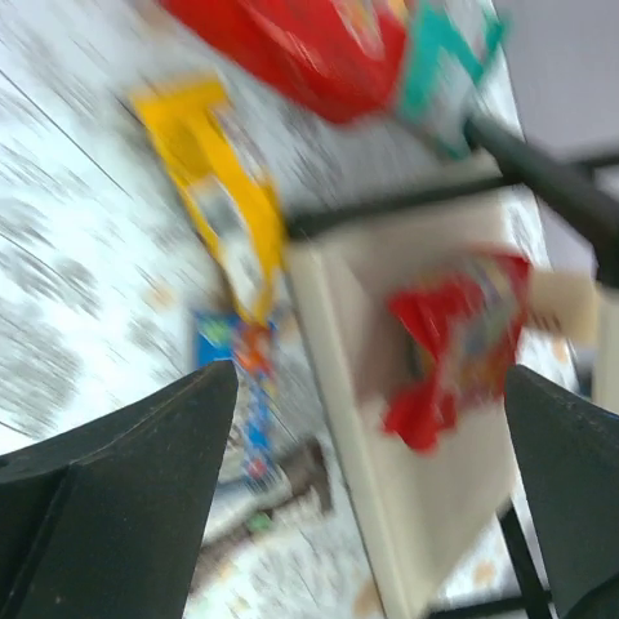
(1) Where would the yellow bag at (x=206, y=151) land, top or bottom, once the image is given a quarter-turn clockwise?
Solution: top
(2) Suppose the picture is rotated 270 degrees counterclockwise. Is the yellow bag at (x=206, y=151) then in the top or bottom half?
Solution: top
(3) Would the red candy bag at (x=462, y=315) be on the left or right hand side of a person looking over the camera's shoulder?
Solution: right
